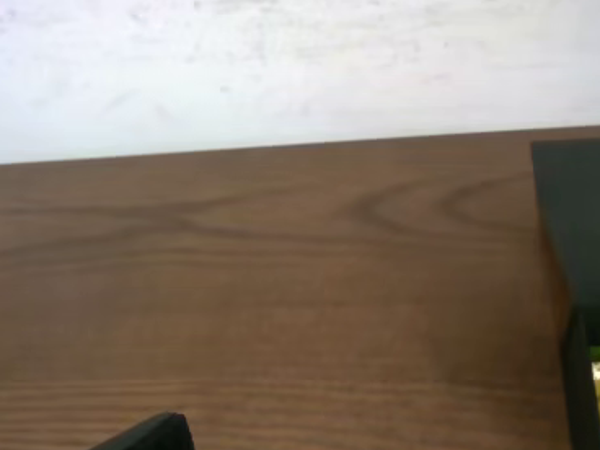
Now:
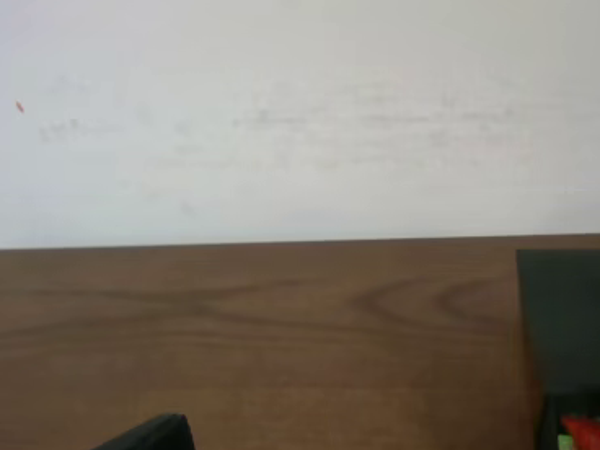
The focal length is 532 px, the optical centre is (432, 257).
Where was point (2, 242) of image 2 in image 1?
out of view
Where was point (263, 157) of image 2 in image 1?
[235, 47]
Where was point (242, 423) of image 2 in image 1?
[229, 346]
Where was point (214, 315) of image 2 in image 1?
[195, 230]
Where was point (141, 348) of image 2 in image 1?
[119, 268]
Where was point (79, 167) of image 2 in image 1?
[30, 68]
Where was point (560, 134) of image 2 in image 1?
[581, 2]
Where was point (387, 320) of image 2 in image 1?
[384, 229]
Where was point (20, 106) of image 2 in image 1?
out of view
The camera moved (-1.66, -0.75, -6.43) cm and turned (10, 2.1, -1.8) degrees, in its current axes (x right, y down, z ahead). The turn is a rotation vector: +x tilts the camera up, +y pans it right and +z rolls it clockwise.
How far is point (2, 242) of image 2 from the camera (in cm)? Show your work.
Match in image 1: out of view, so can't triangulate
Depth by eye: about 70.6 cm
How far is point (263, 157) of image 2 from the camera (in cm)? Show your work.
Match in image 1: (235, 47)
Lens distortion: small
With the camera's turn undone = (235, 47) rotated by (-10, -2.1, 1.8) degrees = (228, 140)
Shift in x = 228 - 263 = -35 px
Pixels from centre = 228 - 432 = -204 px
Depth = (focal length * move right - pixels from centre * move ahead) / shift = (532 * (-1.66) - (-204) * (-6.43)) / (-35) = (-883.12 - 1311.72) / (-35) = -2194.84 / (-35) = 62.7 cm
